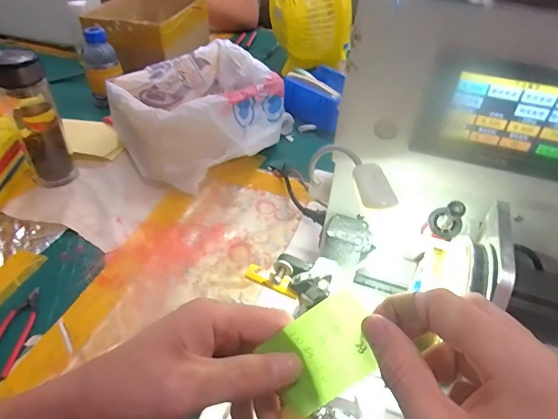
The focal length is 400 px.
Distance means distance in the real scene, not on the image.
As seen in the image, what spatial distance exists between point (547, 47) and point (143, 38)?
2.673 ft

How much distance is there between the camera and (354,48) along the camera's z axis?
32.7 centimetres

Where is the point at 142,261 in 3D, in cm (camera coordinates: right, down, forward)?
(-18.4, 7.0, 53.0)

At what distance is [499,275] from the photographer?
276 mm

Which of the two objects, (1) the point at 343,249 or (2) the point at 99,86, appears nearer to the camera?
(1) the point at 343,249

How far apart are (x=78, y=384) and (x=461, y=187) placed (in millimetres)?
327

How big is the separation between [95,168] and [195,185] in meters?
0.20

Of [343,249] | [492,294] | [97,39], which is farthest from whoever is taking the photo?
[97,39]

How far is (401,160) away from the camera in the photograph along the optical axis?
362 mm

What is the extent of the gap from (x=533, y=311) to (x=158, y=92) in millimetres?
659

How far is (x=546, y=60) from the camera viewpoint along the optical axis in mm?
287

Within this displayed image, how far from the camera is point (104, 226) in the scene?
1.905 ft

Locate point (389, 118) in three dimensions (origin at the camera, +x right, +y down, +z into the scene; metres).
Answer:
(0.094, -0.077, 0.350)

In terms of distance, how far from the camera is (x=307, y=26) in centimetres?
91.9

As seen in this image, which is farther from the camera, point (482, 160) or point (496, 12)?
point (482, 160)

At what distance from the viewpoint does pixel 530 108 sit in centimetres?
30.8

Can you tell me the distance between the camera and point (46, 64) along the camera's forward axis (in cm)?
99.6

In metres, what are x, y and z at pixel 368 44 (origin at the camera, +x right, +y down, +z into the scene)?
(0.069, -0.129, 0.323)

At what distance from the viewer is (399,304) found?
219 mm

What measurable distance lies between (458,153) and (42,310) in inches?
18.97

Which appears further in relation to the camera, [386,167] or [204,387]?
[386,167]

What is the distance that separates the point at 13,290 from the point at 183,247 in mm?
219

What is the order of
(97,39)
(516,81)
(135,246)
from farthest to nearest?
1. (97,39)
2. (135,246)
3. (516,81)
